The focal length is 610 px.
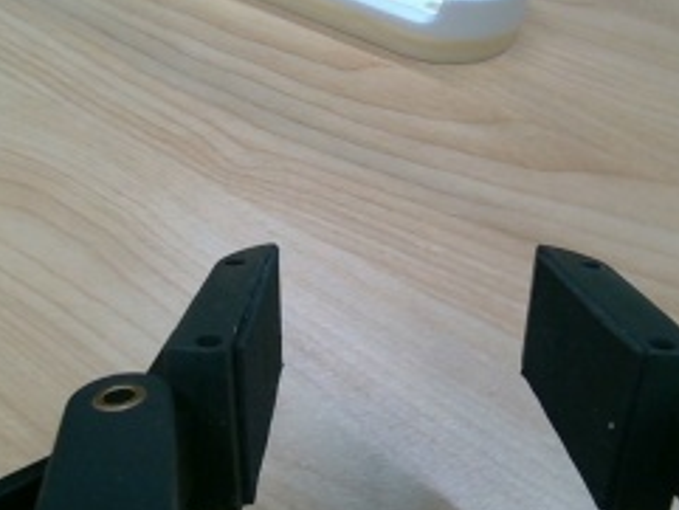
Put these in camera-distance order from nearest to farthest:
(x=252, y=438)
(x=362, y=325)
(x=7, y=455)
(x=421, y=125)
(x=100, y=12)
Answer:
(x=252, y=438)
(x=7, y=455)
(x=362, y=325)
(x=421, y=125)
(x=100, y=12)

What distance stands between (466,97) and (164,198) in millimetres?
109

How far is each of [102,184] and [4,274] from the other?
0.04 metres

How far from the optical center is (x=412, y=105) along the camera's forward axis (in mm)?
210

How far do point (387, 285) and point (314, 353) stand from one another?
0.03m

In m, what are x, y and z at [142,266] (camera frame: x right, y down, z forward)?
(-0.051, 0.003, 0.160)

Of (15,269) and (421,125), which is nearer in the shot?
(15,269)

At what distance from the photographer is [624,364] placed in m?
0.07

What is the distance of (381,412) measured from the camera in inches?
5.38

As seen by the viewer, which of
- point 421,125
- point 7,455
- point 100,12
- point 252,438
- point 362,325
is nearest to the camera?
point 252,438

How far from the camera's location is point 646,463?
0.245ft

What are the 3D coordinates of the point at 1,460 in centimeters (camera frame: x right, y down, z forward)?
(-7.0, 4.2, 12.6)

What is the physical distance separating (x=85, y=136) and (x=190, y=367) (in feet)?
0.47

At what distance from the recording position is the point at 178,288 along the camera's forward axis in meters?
0.16

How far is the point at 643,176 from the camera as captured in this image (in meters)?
0.19

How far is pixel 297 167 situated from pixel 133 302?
0.06 metres

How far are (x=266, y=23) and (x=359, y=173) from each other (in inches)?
3.50

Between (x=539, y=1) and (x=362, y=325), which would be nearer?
(x=362, y=325)

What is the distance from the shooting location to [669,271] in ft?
0.55

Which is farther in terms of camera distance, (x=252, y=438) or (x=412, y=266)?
(x=412, y=266)

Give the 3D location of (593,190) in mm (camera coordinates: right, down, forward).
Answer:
(78, -20, 188)

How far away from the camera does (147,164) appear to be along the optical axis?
18.4 cm

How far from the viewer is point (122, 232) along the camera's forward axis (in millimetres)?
167
